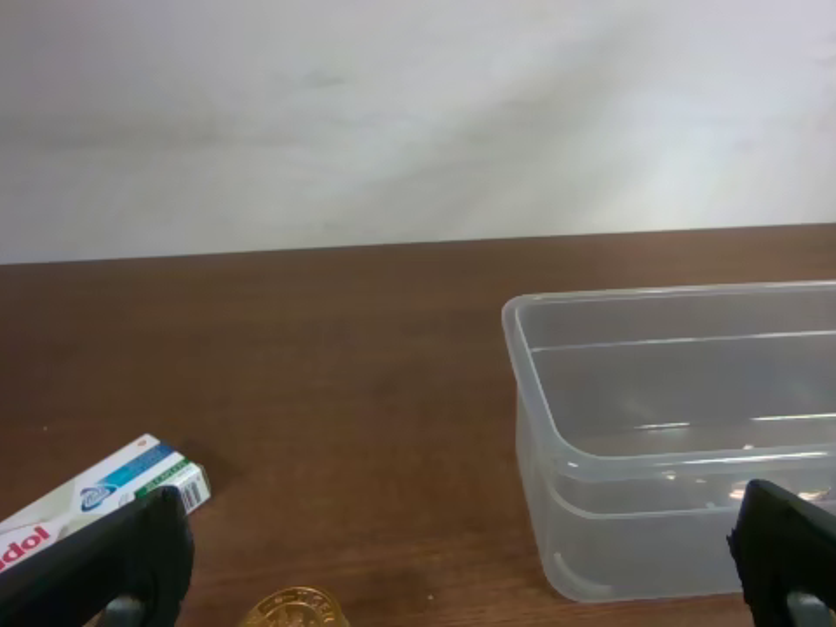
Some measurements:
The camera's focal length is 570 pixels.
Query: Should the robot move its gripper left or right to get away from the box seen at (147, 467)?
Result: right
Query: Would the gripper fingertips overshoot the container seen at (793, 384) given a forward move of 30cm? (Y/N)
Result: Y
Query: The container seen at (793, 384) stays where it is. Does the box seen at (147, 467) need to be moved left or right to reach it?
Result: right
